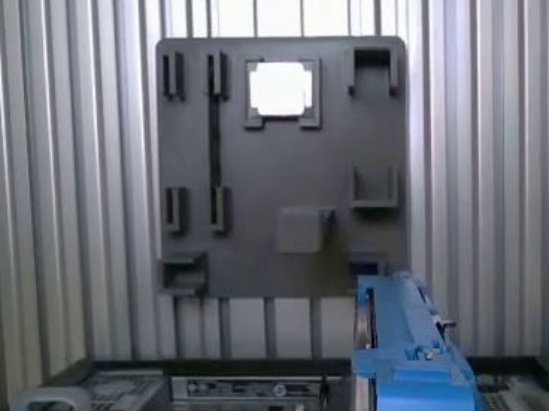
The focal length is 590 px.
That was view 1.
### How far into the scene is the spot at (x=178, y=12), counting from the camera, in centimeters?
Around 50.7 centimetres.

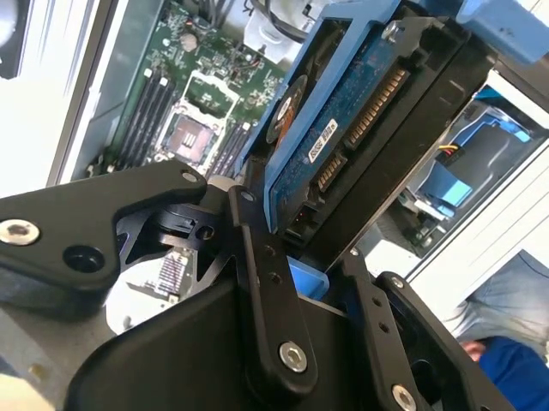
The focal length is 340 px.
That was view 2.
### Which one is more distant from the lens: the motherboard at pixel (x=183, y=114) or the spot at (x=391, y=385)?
The motherboard at pixel (x=183, y=114) lies farther out.

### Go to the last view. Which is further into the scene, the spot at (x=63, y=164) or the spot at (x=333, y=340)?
The spot at (x=63, y=164), by depth.

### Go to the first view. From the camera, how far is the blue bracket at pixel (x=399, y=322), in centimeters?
I'd say 14.8 centimetres.

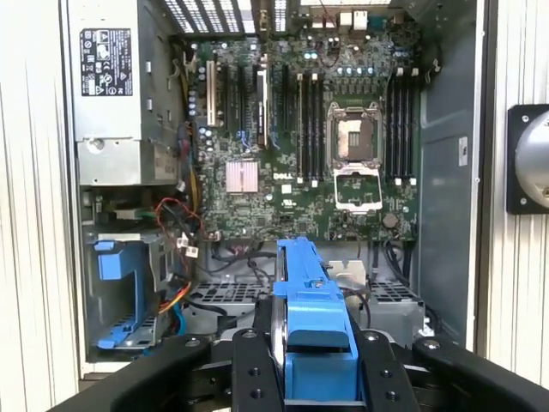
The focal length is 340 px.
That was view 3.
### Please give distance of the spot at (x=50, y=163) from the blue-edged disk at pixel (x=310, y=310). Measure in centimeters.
~53.7 centimetres

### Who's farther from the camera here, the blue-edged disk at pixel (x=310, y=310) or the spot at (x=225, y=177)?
The spot at (x=225, y=177) is the more distant one.

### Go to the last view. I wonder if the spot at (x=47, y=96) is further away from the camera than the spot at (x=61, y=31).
Yes

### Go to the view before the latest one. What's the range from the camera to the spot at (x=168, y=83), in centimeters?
About 43.2 centimetres from the camera.

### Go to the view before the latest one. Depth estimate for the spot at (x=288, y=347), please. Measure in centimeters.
I'd estimate 6.6 centimetres.

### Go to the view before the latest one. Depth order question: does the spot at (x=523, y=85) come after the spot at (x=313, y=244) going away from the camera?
Yes

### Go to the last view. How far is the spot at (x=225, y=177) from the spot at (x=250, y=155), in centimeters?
Looks like 4.7 centimetres.

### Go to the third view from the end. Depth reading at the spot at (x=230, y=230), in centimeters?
It's roughly 49.9 centimetres from the lens.

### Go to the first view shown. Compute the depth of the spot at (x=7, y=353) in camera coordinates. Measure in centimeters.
Its depth is about 54.1 centimetres.

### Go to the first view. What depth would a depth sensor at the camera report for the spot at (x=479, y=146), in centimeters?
Depth: 47.4 centimetres.

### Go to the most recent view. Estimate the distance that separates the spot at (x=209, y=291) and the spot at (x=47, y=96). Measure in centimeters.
Looks like 37.3 centimetres.

